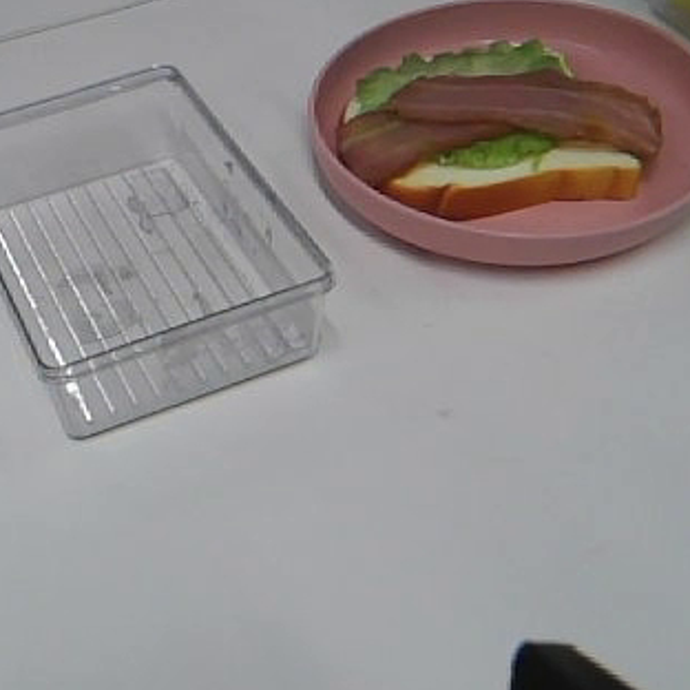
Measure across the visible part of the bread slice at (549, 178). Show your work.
Physical size: about 11.9 cm
Edges: (393, 197), (639, 168)
Apparent size = sqrt((639 - 393)^2 + (197 - 168)^2) = 248 px
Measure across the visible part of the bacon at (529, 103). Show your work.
Physical size: about 12.9 cm
Edges: (406, 84), (660, 124)
Apparent size = sqrt((660 - 406)^2 + (124 - 84)^2) = 257 px
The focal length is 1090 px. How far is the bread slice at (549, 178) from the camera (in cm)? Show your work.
Depth = focal length * physical size / apparent size = 1090 * 11.9 / 248 = 52.3 cm
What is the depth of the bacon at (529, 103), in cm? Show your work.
Depth = focal length * physical size / apparent size = 1090 * 12.9 / 257 = 54.7 cm
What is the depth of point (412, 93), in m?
0.563
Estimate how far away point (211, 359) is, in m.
0.474
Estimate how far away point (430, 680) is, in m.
0.390
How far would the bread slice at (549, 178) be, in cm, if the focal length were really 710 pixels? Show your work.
Depth = focal length * physical size / apparent size = 710 * 11.9 / 248 = 34.1 cm
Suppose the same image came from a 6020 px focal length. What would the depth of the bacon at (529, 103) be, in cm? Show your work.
Depth = focal length * physical size / apparent size = 6020 * 12.9 / 257 = 302.2 cm
